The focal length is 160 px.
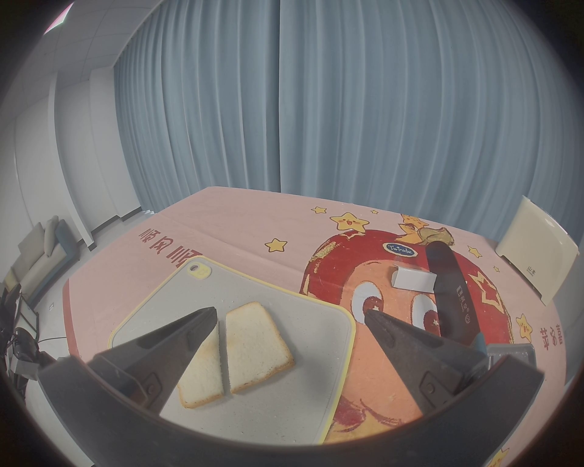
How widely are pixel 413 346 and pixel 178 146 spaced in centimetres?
176.8

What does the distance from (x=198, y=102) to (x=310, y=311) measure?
55.85 inches

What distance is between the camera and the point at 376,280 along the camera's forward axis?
198 millimetres

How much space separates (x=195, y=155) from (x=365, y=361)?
1.560m

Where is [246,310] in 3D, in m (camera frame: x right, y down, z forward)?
(-0.048, 0.082, 0.153)

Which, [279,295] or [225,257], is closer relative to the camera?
[279,295]

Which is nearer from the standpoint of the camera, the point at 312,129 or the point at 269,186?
the point at 312,129

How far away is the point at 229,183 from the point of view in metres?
1.138

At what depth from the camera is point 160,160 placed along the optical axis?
1.319 meters

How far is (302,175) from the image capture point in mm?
899

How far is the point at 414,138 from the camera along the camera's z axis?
0.548 metres

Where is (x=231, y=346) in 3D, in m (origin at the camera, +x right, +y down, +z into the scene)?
(-0.057, 0.105, 0.122)

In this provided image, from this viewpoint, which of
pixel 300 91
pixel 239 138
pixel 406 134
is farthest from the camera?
pixel 239 138

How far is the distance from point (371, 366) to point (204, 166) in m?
1.490

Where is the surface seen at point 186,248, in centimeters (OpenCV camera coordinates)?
(-19.3, 2.8, 25.7)

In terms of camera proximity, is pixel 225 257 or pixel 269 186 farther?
pixel 269 186

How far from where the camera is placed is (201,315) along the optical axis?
7.6cm

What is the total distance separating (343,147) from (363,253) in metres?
0.731

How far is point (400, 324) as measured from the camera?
0.067 metres

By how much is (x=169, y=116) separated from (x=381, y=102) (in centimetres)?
163.5

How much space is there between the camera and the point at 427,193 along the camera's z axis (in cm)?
64.5

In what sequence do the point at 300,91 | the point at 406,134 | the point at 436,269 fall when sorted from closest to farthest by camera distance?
the point at 436,269
the point at 406,134
the point at 300,91

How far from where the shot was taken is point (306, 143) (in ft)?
2.596
